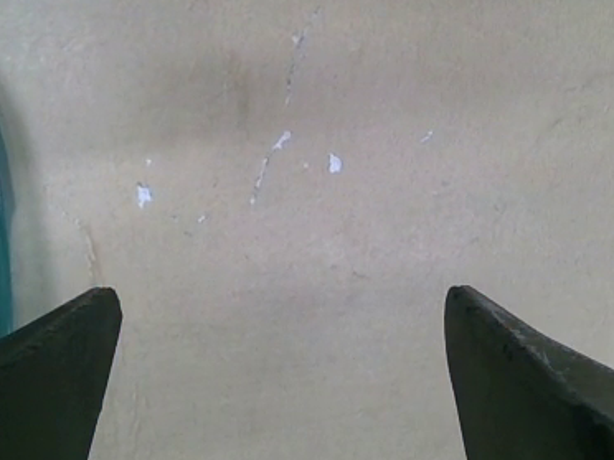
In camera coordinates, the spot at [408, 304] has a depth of 265 mm.
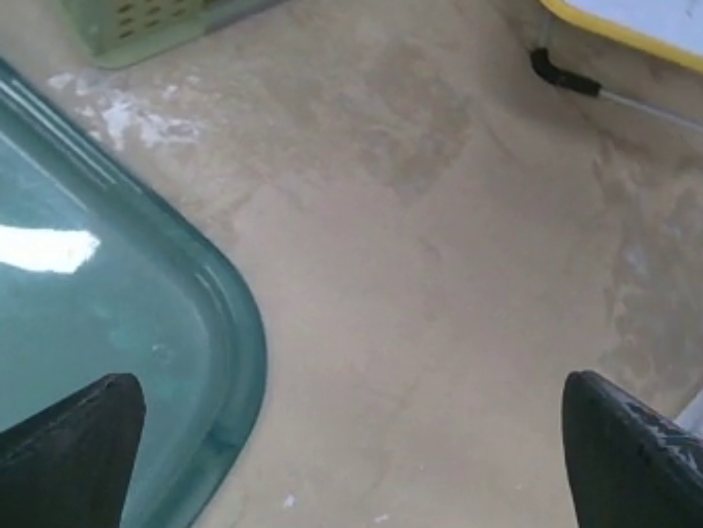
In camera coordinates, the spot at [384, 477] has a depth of 454 mm.
